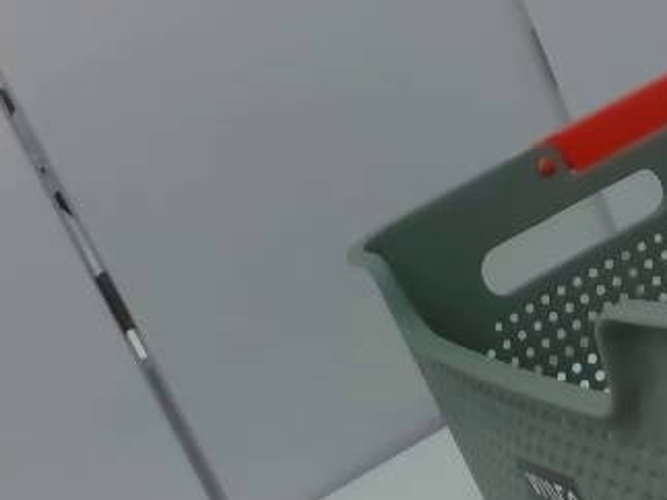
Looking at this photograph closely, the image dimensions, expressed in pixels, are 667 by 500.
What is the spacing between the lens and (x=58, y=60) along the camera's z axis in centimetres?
83.6

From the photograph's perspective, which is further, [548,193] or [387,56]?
[387,56]

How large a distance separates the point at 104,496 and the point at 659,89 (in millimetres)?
467

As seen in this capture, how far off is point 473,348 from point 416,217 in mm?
76

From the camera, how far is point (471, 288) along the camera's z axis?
2.123 ft

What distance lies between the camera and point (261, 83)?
0.875m

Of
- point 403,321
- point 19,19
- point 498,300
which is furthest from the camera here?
point 19,19

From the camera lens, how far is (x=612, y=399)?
381 millimetres

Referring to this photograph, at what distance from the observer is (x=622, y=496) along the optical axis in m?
0.420

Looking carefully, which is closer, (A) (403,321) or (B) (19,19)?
(A) (403,321)

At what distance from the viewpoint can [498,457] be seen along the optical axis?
20.89 inches

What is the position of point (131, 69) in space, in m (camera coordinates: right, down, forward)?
(-0.136, -0.122, 0.849)

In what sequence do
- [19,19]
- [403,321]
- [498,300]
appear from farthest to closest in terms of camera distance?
1. [19,19]
2. [498,300]
3. [403,321]

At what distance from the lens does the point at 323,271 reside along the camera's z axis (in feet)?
2.948

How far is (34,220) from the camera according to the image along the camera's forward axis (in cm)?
84.0

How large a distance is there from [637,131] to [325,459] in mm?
366

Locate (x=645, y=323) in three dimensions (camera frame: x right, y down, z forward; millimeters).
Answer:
(85, 20, 338)

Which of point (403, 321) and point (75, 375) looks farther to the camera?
point (75, 375)

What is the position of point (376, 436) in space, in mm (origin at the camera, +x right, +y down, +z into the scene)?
(32, 138, 919)

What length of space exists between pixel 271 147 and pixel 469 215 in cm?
26.8

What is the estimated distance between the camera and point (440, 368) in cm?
52.7

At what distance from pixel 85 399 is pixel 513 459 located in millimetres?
427

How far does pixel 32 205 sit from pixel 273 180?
0.542ft
